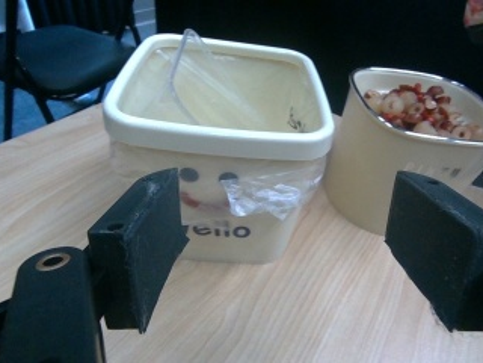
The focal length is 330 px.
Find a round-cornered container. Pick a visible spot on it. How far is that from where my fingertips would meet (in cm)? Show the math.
Where the fingertips would meet: pixel (284, 200), depth ~ 11.2 cm
Round-cornered container: pixel (251, 170), depth ~ 22.1 cm
Ahead = object depth - fingertip depth = 22.1 - 11.2 = 10.9 cm
Right of the fingertips ~ -1.2 cm
Down from the fingertips ~ -1.4 cm
Total distance = sqrt(ahead**2 + right**2 + down**2) = sqrt(10.9**2 + (-1.2)**2 + (-1.4)**2) = 11.1 cm
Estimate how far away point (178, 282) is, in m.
0.283
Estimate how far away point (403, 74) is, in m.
0.367
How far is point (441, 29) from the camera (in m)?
0.918
